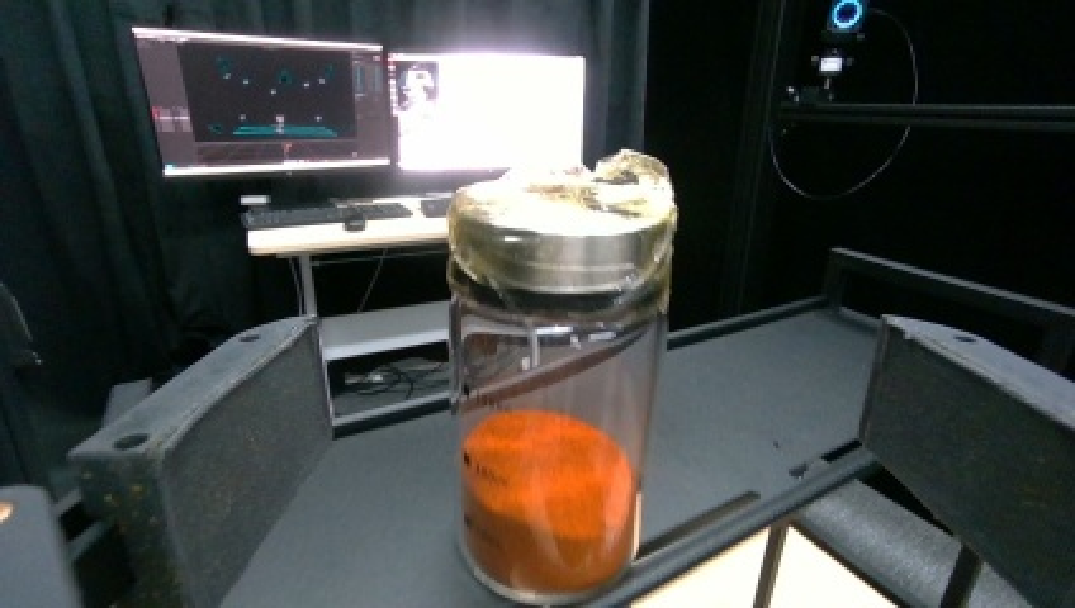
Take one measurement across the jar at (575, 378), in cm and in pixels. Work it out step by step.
Physical size ≈ 5.1 cm
Opposite edges: (452, 378), (655, 378)
Size in the image = 655 - 452 = 203 px
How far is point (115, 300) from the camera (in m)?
1.657
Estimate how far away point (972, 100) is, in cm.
104.0
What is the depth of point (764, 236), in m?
1.409
